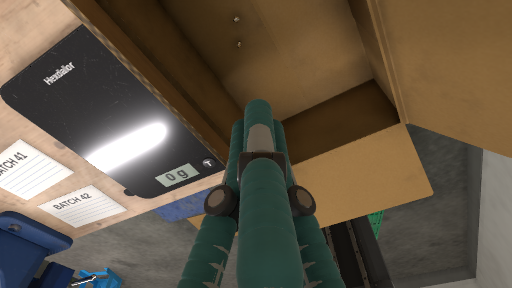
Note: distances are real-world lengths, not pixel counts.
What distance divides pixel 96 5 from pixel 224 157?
0.113 meters

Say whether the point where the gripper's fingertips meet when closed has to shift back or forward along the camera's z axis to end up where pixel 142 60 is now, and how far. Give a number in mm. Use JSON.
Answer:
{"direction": "forward", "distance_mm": 18}

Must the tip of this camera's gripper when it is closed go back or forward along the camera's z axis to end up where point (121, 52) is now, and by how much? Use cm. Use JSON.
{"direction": "back", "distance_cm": 2.0}

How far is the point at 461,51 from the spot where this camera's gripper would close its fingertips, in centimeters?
11.5

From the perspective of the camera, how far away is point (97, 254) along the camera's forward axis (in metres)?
2.323

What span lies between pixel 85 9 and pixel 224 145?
0.412 feet

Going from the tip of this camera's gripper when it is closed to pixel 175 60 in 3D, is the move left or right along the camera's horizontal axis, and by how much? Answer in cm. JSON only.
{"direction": "left", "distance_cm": 6.7}

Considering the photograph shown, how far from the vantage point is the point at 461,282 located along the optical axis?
98.12 inches

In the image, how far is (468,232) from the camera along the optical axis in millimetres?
2095

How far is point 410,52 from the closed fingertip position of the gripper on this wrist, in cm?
11.4

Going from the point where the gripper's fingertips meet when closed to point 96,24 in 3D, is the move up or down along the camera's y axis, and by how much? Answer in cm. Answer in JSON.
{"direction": "up", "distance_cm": 4.4}

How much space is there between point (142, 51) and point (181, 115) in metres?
0.075

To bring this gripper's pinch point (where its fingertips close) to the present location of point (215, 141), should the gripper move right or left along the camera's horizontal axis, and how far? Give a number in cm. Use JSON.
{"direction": "left", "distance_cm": 2.9}

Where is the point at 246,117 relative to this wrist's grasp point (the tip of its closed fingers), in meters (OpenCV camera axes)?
(-0.006, -0.007, -0.010)

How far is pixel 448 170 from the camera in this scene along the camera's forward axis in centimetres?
161.2

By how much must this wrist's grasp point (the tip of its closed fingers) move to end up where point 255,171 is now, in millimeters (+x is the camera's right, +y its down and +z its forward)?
(-1, 13, -55)

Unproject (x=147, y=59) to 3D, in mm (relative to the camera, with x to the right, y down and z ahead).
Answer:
(-73, -57, 173)

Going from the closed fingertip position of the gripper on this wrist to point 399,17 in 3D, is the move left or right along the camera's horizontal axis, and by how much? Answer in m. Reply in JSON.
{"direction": "right", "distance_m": 0.082}

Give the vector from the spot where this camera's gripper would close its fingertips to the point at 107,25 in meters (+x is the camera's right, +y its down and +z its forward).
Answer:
(-0.076, -0.054, -0.001)

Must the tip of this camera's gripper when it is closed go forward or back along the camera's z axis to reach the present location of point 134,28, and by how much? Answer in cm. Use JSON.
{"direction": "forward", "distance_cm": 4.8}
